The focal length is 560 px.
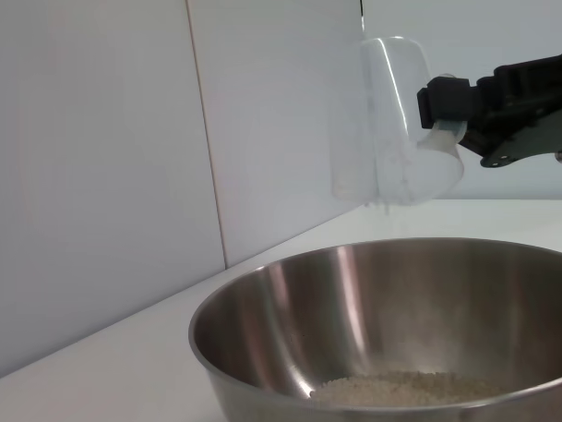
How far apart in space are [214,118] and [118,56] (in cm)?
14.1

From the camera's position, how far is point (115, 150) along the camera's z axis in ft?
1.86

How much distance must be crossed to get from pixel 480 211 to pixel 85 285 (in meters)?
0.54

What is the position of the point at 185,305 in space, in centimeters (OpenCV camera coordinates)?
(-10.0, 9.9, 59.3)

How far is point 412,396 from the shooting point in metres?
0.36

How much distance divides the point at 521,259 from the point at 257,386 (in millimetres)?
178

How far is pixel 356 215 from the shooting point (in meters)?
0.88

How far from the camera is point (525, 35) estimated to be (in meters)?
0.78

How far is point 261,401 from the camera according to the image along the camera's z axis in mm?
221

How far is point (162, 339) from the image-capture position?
1.679ft

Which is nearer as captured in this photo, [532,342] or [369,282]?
[532,342]

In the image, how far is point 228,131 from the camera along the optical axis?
2.267 ft

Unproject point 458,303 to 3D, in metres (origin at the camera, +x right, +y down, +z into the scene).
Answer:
(0.117, 0.061, 0.373)

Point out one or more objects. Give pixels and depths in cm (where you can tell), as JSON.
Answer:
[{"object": "bowl", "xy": [358, 301], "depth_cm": 39.6}, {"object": "cup", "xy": [390, 117]}, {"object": "rice", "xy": [403, 390], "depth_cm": 36.5}]

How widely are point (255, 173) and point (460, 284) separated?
0.40 metres

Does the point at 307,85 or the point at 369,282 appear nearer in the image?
the point at 369,282

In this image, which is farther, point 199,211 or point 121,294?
point 199,211

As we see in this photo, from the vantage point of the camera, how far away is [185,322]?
0.54 metres
